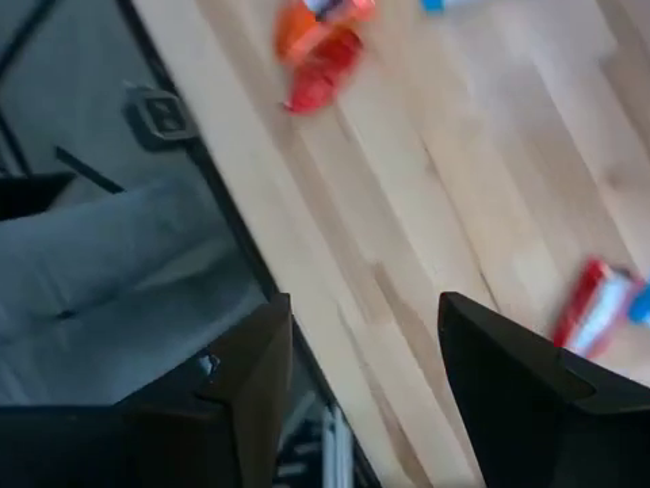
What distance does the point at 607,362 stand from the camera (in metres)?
0.302

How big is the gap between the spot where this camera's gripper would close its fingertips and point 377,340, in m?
0.289

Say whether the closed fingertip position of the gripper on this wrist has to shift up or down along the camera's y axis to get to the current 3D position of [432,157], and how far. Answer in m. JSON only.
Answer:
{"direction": "up", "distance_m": 0.082}

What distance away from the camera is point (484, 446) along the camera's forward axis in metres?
0.083

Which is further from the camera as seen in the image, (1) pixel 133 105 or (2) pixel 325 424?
(2) pixel 325 424

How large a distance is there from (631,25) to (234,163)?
0.315m

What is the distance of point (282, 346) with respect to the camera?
86 mm

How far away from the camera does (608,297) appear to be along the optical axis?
279mm

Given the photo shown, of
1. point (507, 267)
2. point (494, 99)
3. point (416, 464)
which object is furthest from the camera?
point (416, 464)

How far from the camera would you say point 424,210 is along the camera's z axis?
1.111ft

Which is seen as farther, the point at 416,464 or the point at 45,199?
the point at 45,199

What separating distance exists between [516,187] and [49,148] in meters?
2.131

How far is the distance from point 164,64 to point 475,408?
436mm

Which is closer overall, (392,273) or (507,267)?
(507,267)

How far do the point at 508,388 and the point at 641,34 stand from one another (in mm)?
277

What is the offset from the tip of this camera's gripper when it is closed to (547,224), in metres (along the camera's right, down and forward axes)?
(0.141, -0.032, 0.190)

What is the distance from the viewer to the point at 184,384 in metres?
0.063

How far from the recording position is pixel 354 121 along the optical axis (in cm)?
34.8

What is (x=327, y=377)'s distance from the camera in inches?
16.71

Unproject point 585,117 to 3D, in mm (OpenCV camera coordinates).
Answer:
(166, -81, 273)

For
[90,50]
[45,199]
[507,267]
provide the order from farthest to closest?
[45,199], [90,50], [507,267]

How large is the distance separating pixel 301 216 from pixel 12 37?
2134 millimetres

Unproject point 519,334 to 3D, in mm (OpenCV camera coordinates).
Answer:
(36, 17, 81)

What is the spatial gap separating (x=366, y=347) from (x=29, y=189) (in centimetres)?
182.8

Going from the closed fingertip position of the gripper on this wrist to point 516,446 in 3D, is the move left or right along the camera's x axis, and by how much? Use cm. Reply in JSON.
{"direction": "right", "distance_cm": 1.9}

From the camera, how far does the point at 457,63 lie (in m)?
0.301

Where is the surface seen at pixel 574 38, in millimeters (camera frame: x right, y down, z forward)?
(156, -128, 266)
